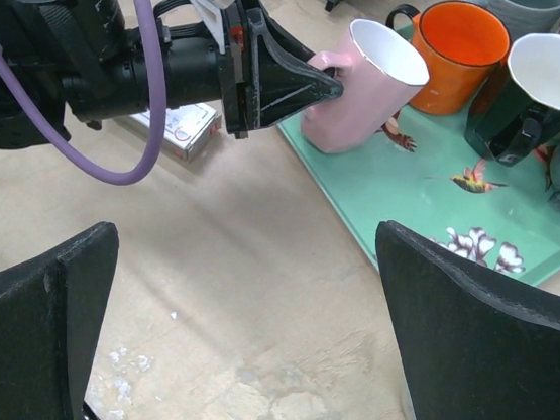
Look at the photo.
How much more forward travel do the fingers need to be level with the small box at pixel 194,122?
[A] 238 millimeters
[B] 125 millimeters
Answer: A
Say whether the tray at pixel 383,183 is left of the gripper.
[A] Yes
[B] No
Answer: B
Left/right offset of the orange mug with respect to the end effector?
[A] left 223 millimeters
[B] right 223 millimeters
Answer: B
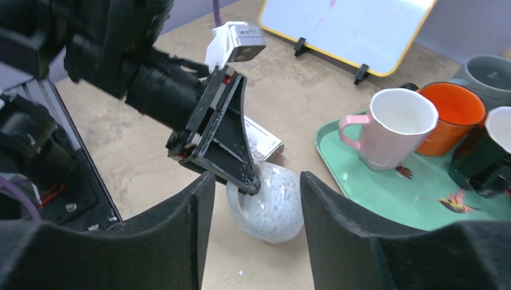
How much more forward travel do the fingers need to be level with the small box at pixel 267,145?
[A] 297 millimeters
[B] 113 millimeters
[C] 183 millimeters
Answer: C
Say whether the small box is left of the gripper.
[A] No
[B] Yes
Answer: A
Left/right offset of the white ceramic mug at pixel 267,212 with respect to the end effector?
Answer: Right 9 millimeters.
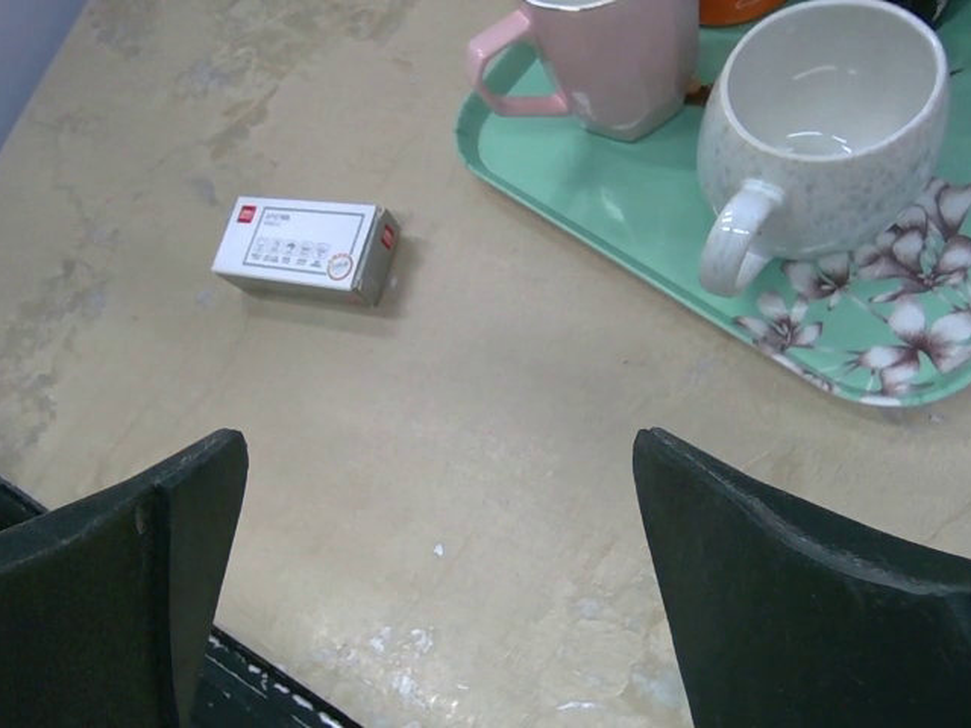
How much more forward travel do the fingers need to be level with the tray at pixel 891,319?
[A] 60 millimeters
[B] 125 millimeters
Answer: B
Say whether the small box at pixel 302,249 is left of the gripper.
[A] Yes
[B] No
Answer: A
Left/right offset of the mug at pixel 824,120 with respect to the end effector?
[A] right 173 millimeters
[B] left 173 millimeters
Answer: A
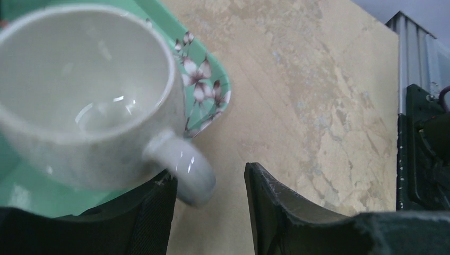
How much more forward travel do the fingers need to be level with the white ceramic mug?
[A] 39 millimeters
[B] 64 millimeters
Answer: A
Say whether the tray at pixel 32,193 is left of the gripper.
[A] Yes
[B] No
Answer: A
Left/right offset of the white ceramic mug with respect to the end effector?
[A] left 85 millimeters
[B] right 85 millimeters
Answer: A
